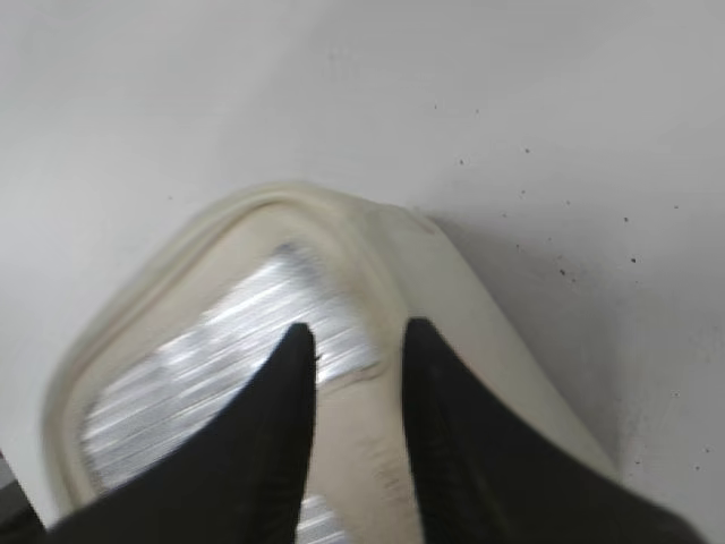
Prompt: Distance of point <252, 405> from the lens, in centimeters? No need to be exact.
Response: Roughly 9 centimeters from the viewpoint.

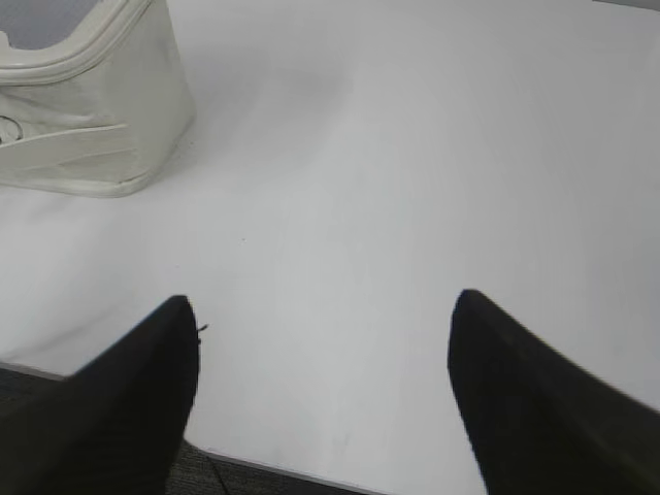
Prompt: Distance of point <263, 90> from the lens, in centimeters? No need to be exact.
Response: Roughly 50 centimeters from the viewpoint.

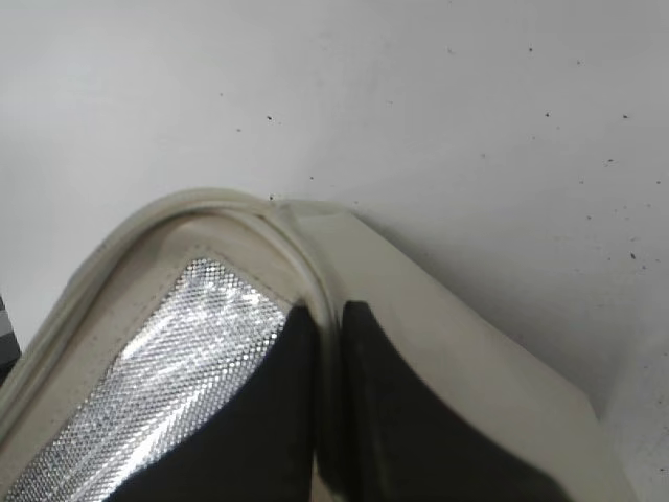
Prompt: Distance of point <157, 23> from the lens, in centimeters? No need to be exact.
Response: Roughly 30 centimeters from the viewpoint.

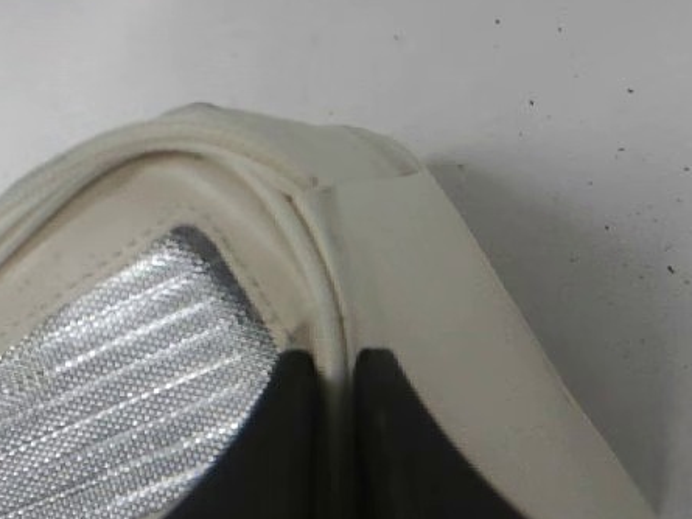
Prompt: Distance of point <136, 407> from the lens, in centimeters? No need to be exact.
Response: Roughly 18 centimeters from the viewpoint.

